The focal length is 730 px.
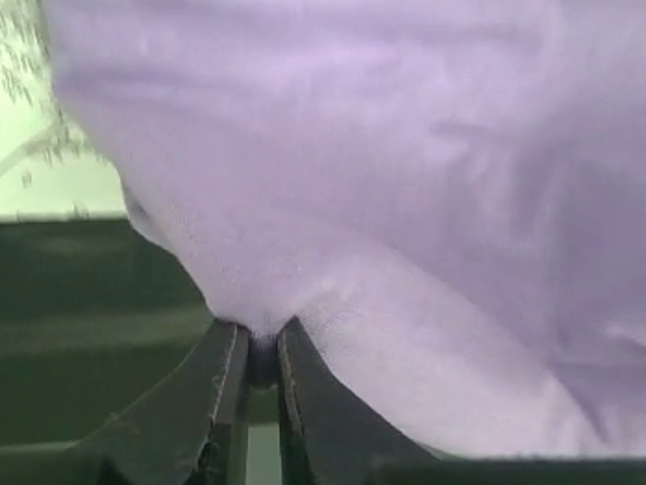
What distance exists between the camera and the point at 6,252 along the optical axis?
25.2 cm

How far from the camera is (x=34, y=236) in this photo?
25.2cm

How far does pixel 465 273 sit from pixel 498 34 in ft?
0.249

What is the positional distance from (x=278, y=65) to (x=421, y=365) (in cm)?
9.3

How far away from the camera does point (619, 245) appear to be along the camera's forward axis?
235 mm

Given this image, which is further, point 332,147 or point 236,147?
point 332,147

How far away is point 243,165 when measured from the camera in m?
0.198

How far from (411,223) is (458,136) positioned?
34 millimetres

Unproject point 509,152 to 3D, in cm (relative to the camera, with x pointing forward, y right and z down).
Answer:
(24.6, 6.2, -3.0)

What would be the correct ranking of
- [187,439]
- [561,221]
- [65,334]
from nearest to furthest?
[187,439]
[561,221]
[65,334]

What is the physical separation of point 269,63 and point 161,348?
0.143 m

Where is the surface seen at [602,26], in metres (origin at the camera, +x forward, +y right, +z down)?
(0.240, 0.089, -0.069)

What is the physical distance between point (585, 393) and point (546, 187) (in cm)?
7.0

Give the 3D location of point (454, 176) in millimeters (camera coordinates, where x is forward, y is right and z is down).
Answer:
(240, 42, -21)

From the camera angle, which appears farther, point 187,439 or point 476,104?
point 476,104

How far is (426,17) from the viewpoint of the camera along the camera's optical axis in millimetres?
223

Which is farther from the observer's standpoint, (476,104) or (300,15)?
(476,104)

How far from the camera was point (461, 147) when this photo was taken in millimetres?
241

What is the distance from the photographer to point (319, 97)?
8.59 inches

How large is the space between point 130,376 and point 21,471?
11.22 inches

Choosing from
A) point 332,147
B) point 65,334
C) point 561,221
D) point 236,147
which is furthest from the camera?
point 65,334

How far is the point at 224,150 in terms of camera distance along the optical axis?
0.197 meters

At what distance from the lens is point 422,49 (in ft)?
0.750
